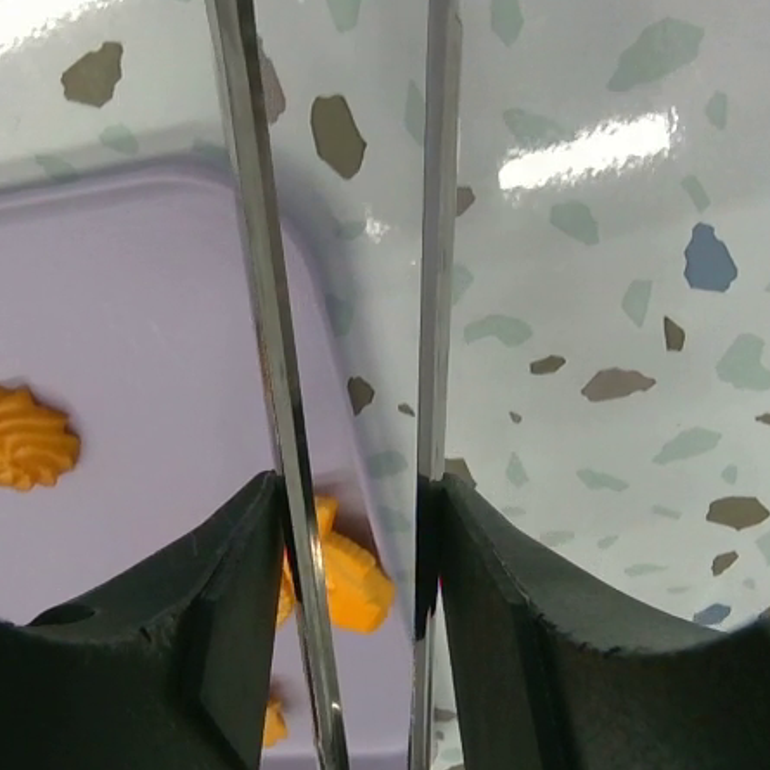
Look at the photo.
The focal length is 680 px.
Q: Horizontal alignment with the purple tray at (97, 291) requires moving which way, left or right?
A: Left
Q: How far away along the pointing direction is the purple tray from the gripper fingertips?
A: 0.069 m
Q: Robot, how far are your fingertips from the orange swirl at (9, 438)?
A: 0.133 m
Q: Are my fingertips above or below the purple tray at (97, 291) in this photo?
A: Below
